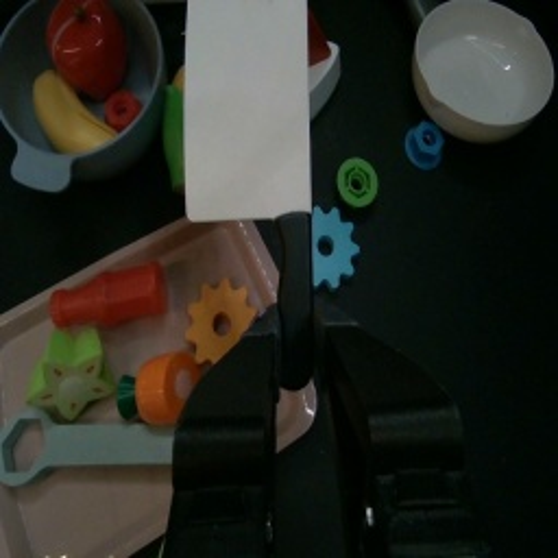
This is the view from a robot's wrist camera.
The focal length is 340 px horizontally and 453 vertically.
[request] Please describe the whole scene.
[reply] A black gripper holds a tool with a dark handle and a broad, pale blade above a dark surface. Around it are toy food, plastic gears and nuts, two bowls, and a pinkish tray. The tray holds several toys and a pale wrench.
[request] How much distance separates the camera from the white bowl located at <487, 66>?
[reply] 33.2 centimeters
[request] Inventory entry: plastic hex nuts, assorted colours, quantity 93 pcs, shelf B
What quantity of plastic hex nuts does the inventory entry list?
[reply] 93 pcs
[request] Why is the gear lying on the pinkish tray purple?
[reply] The gear on the tray isn't purple; it is orange.
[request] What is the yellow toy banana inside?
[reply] The yellow toy banana is in the grey bowl.
